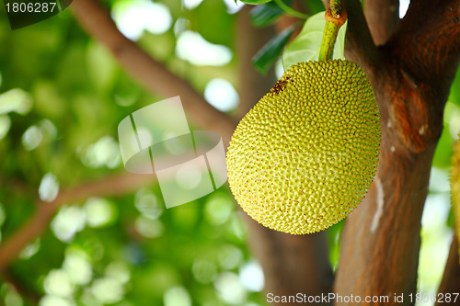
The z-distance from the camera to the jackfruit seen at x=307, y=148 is 1.1 m.
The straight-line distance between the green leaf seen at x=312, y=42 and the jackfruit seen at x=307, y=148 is 0.3 m.
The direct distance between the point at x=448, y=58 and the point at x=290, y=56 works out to 0.3 m.
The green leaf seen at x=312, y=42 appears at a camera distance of 1.3 m.
